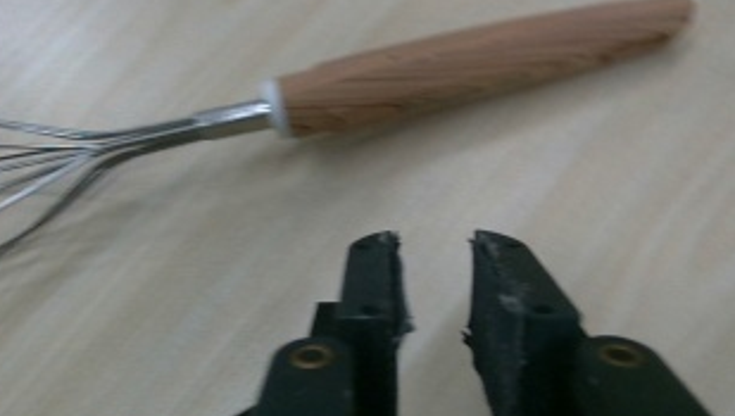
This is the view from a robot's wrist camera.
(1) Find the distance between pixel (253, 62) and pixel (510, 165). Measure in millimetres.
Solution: 95 mm
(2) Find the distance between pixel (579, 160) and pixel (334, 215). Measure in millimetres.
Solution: 74 mm
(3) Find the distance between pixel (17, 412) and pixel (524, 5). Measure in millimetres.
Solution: 202 mm
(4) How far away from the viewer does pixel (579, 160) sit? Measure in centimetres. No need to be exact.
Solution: 15 cm
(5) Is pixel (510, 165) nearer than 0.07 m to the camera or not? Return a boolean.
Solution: false
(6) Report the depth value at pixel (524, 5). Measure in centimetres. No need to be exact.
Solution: 17 cm
